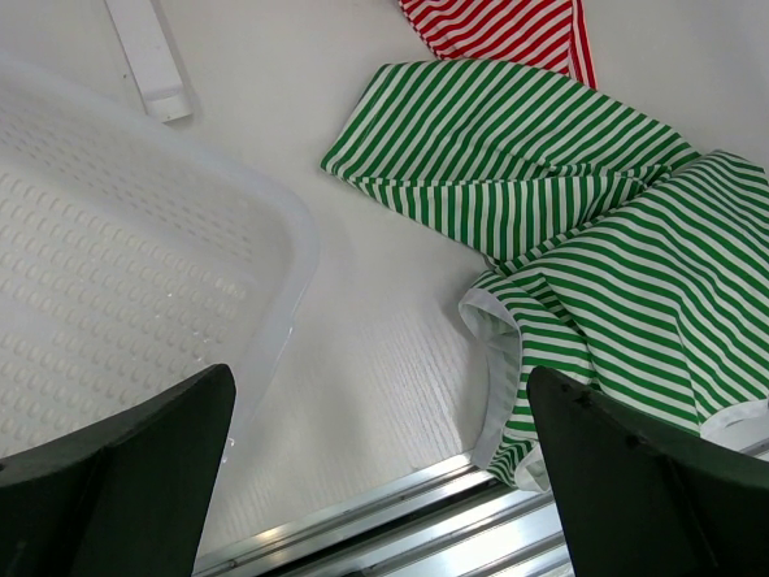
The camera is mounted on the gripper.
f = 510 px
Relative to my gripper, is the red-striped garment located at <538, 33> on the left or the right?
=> Relative to the gripper, the red-striped garment located at <538, 33> is on the right.
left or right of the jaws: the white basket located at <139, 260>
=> Relative to the gripper, the white basket located at <139, 260> is on the left.
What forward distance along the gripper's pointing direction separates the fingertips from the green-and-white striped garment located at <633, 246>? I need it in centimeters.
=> The forward offset of the green-and-white striped garment located at <633, 246> from the gripper's fingertips along the approach axis is 16.5 cm.
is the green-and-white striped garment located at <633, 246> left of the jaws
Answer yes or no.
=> no
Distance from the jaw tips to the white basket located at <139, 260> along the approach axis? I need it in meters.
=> For the fingertips to be even with the white basket located at <139, 260>, the arm must advance 0.171 m.
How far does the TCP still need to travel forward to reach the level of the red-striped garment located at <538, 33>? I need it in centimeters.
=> The forward distance from the fingertips along the gripper's axis to the red-striped garment located at <538, 33> is 32.1 cm.
